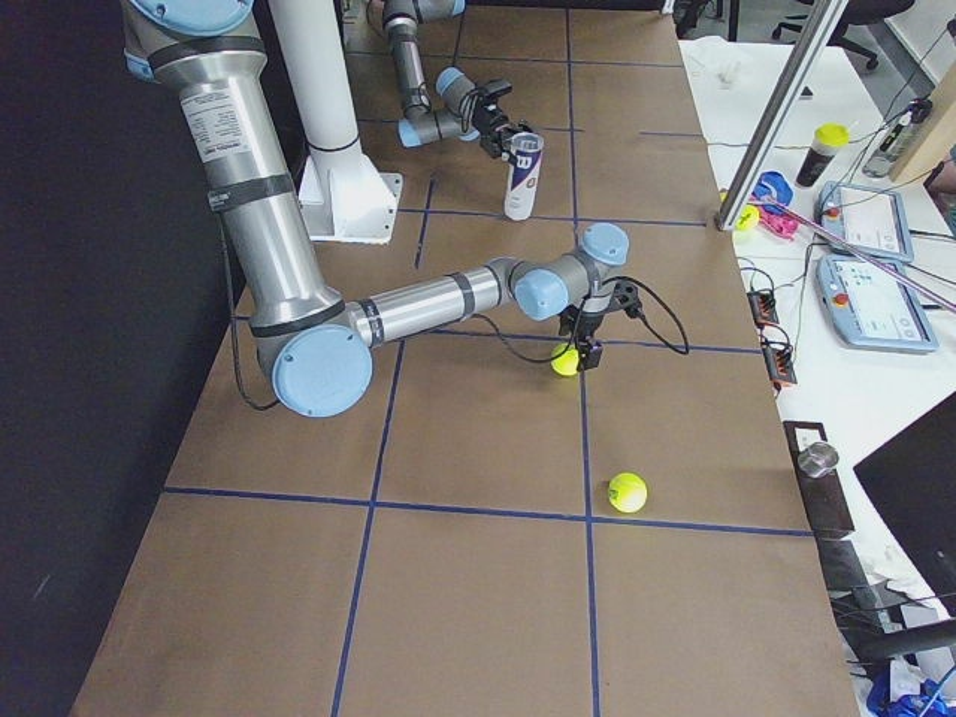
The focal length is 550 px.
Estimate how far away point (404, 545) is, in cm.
98.0
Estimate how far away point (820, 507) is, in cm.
105.7
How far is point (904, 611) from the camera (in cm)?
99.0
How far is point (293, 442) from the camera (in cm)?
109.6
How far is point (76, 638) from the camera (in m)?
0.98
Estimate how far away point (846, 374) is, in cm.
131.1
